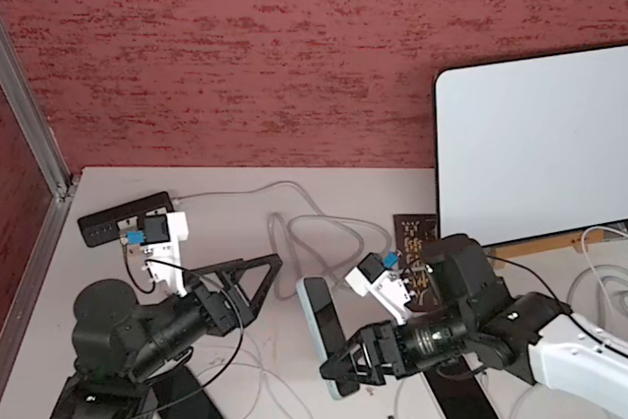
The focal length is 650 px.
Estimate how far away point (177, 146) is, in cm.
121.8
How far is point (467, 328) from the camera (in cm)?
67.4
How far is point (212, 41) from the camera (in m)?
1.04
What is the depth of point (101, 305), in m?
0.60
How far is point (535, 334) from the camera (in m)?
0.61
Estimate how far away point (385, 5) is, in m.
0.99
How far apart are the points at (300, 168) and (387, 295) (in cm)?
55.1
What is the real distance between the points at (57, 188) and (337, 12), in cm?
64.7
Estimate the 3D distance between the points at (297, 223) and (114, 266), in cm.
32.2
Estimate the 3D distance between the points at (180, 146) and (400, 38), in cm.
45.6
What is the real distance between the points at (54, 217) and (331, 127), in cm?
55.4
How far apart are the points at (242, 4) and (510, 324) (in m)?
0.65
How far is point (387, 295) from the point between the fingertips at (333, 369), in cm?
11.3
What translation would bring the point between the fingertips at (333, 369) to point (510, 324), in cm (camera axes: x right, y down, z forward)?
17.3, -7.3, -15.0
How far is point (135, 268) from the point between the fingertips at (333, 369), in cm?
25.9
